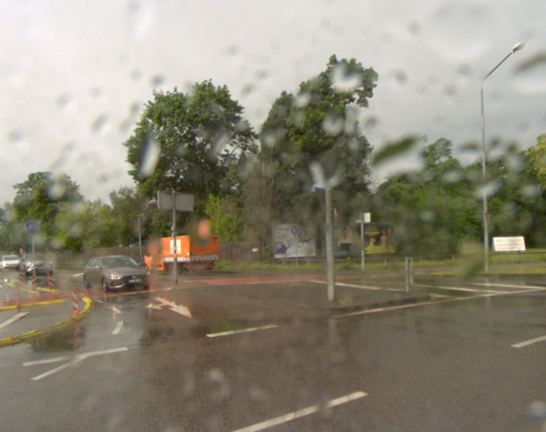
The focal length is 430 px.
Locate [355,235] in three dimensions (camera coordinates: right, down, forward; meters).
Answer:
(6.96, 1.66, 35.32)

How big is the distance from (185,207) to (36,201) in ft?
173

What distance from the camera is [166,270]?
2875 cm

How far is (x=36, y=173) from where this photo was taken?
74109mm

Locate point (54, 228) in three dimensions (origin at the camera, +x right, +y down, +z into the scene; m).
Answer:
(-30.13, 1.97, 61.19)

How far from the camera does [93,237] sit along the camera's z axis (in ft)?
192

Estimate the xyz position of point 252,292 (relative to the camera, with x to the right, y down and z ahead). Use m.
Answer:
(-0.68, 2.63, 14.46)

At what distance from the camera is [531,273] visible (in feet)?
70.9

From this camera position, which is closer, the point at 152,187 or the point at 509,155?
the point at 152,187

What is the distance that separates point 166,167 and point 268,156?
47.6 feet

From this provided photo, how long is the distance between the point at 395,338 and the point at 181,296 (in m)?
9.58

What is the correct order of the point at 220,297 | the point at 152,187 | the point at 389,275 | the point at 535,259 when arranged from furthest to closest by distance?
the point at 152,187
the point at 535,259
the point at 389,275
the point at 220,297

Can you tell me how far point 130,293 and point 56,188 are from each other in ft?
175

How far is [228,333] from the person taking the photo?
8.66 meters

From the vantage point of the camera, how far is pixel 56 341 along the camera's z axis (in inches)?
345

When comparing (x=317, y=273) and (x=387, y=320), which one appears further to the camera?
(x=317, y=273)

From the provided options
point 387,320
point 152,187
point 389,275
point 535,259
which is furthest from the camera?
point 152,187

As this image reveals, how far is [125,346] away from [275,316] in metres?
3.75

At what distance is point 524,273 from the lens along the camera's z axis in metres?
21.8

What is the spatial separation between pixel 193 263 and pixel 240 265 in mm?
5992

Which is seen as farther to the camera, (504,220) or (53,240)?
(53,240)

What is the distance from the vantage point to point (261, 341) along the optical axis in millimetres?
7781

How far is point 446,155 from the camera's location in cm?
5806
